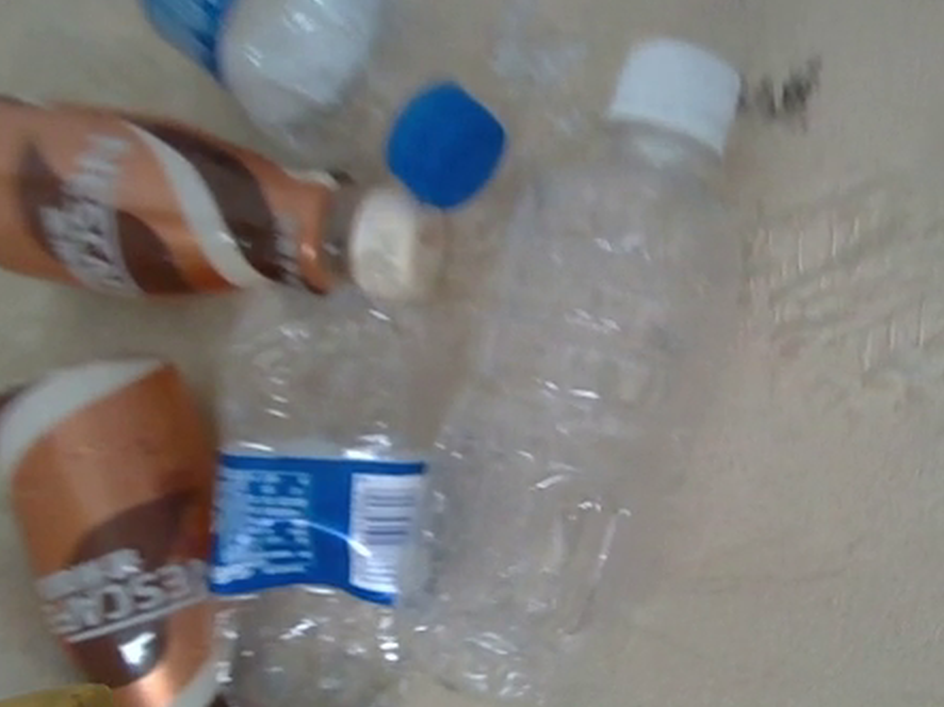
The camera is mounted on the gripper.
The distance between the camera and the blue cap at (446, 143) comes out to 8.8 inches.
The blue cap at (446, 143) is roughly 1.2 inches across.
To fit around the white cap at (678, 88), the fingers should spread 1.1 inches.
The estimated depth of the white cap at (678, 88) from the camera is 7.8 inches.
